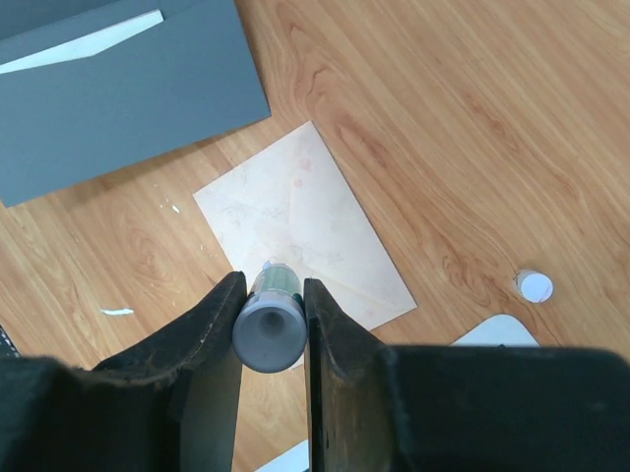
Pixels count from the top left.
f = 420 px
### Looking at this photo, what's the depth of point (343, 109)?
About 319mm

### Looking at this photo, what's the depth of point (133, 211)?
About 351mm

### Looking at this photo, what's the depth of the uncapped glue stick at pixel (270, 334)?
About 110mm

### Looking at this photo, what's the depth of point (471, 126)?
About 306mm

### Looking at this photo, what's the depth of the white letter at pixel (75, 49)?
About 293mm

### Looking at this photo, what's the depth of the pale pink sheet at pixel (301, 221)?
About 328mm

